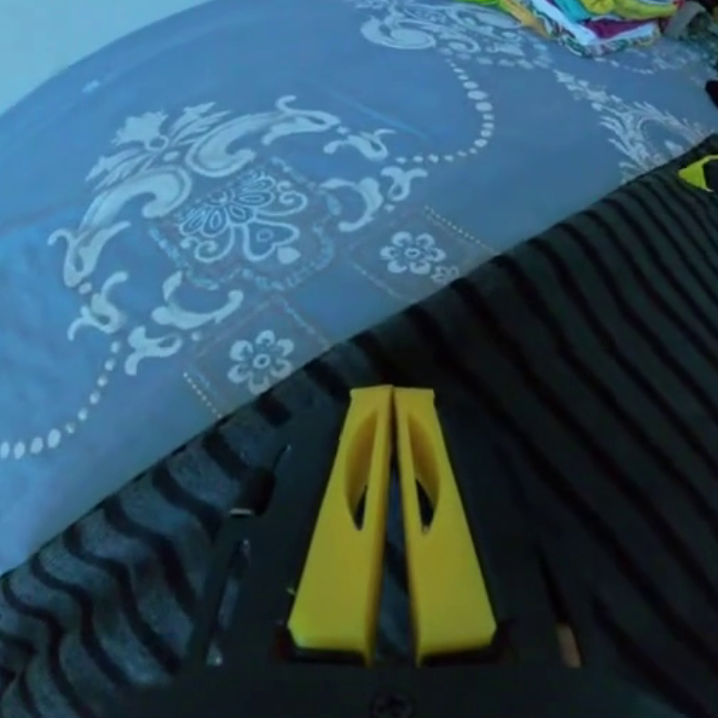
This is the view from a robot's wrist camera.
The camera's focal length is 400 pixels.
1. For this image, determine the depth of the surface at 164,237.
Roughly 12.1 inches.
2. What's nearer the camera in this picture, the surface at 616,251 or the surface at 356,93?
The surface at 616,251.
3. How far is it from the surface at 356,93 over to the surface at 126,430?
Roughly 15.3 inches.
4. Please tell me the depth of the surface at 674,282 as seen from the camera.
Roughly 9.5 inches.
5. the surface at 126,430 further than 7 inches from cam
Yes.
